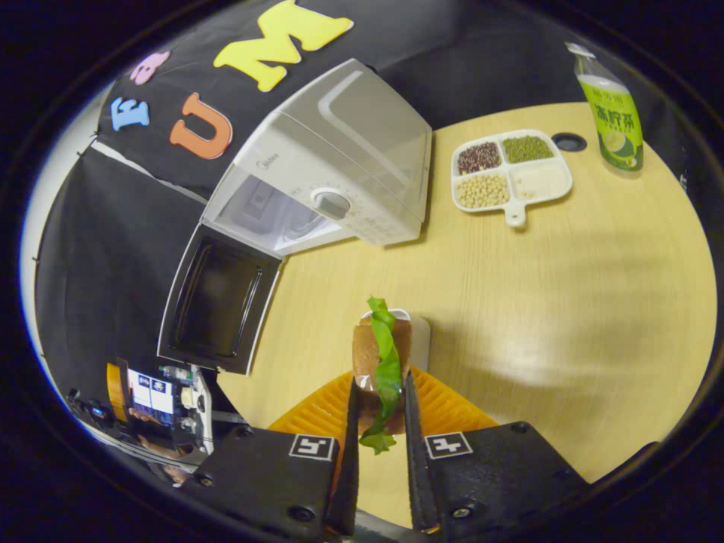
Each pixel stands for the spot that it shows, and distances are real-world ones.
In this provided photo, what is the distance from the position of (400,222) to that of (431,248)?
0.060 metres

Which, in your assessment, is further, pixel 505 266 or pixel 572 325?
pixel 505 266

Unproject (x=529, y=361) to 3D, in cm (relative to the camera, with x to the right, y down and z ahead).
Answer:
(14.2, 8.7, 15.7)

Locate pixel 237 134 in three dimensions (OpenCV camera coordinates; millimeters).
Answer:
(-414, -509, 593)

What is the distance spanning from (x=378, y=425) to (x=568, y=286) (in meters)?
0.200

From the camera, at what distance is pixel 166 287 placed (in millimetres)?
1081

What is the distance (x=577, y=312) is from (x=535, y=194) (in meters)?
0.152

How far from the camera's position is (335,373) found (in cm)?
31.2

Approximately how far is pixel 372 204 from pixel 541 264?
18.4 cm

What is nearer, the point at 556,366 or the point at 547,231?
the point at 556,366

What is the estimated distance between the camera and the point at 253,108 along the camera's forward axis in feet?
1.670

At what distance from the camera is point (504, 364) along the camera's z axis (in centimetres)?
17.2

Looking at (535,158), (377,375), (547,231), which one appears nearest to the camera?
(377,375)

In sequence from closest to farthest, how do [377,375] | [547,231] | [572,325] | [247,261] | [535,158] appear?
[377,375] → [572,325] → [547,231] → [535,158] → [247,261]

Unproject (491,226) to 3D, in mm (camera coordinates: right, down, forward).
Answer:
(145, -59, 242)

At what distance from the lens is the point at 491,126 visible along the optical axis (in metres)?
0.299

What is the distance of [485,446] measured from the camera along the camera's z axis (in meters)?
0.051

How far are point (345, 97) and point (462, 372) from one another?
36.1 centimetres

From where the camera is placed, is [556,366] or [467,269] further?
[467,269]

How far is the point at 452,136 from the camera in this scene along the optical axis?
355 millimetres

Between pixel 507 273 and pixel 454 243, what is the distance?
8.0 cm

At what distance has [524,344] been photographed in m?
0.168

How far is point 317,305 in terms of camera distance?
16.33 inches
